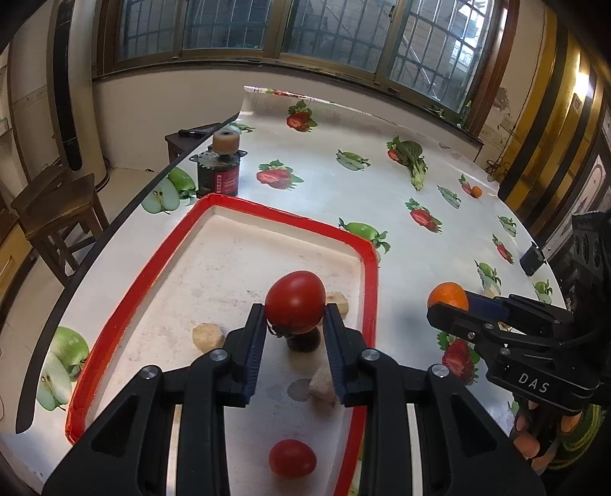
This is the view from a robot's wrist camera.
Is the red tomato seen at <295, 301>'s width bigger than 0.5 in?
Yes.
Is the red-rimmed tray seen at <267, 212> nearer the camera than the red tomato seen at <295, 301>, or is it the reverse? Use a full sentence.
In this photo, of the red-rimmed tray seen at <267, 212> and the red tomato seen at <295, 301>, the one closer to the camera is the red tomato.
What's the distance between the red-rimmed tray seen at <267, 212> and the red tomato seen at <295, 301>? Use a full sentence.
From the red-rimmed tray seen at <267, 212> to the red tomato seen at <295, 301> it is 17.3 cm.
